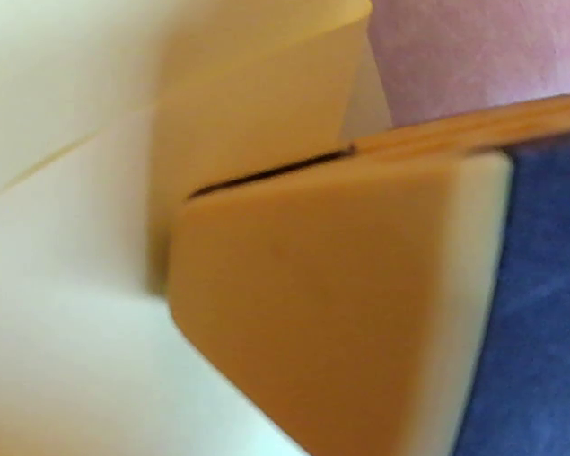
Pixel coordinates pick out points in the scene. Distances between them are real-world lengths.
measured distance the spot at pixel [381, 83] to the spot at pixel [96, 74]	57 mm
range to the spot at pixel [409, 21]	110 mm
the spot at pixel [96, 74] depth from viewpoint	63 mm
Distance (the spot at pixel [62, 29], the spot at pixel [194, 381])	48 mm
